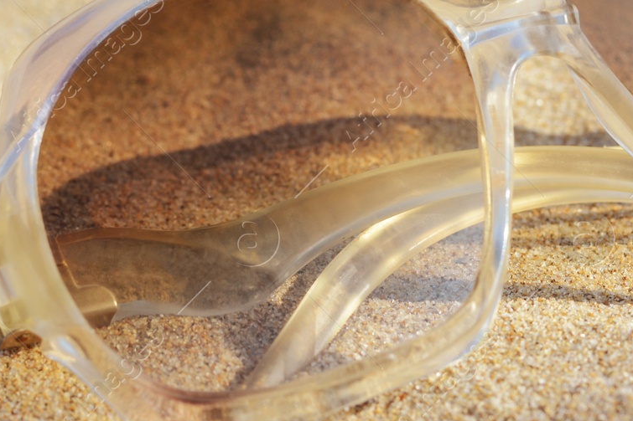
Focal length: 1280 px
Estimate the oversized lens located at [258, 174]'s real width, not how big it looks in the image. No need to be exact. 6 cm
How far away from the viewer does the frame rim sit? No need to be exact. 17 cm
